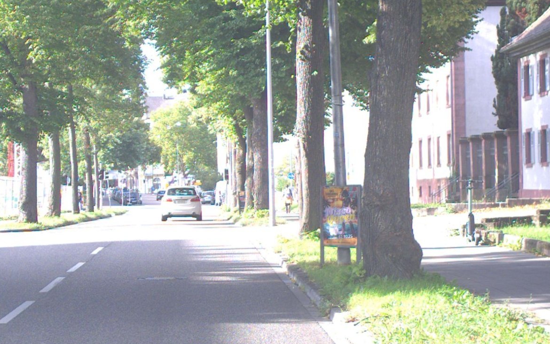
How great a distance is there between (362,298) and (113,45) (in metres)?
50.5

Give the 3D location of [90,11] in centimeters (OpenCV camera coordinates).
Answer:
(-643, -557, 5622)

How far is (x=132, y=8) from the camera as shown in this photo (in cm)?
6722

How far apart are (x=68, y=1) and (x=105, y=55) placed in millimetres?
15927

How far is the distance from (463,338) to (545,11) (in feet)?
206

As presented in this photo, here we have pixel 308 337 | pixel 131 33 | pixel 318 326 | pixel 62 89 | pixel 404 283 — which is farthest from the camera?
pixel 131 33

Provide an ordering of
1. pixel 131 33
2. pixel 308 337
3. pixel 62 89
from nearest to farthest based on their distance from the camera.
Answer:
pixel 308 337
pixel 62 89
pixel 131 33

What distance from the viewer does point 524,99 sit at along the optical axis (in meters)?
75.1

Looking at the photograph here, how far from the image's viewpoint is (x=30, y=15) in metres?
51.2

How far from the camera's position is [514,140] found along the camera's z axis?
254 feet

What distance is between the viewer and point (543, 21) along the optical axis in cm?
7424

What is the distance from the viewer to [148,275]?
24831mm

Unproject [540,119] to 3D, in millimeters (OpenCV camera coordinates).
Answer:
(11690, -2296, 71651)

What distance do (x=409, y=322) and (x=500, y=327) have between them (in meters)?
0.89

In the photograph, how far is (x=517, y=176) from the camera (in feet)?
254

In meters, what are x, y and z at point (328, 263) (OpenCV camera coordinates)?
(0.82, 1.40, 24.71)

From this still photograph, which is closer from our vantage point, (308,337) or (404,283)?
(308,337)

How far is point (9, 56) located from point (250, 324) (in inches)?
1602

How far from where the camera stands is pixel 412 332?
13.8m

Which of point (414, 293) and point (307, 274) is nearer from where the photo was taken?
point (414, 293)

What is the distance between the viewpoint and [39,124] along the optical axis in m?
58.0

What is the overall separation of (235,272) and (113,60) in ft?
139
